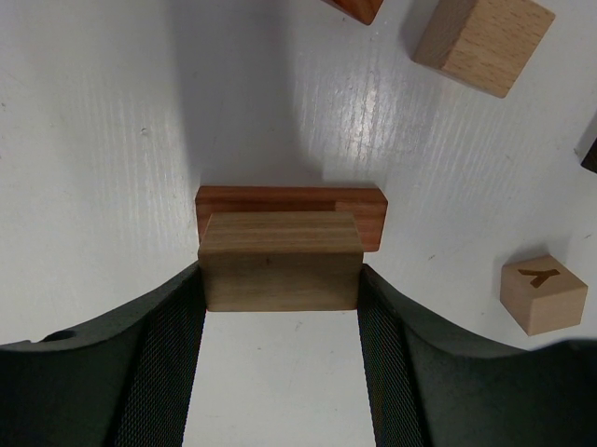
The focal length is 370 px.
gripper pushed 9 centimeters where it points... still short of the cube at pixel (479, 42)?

No

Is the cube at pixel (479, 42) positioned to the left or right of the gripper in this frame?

Right

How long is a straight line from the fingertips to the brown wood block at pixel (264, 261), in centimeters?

Approx. 2.1 centimeters

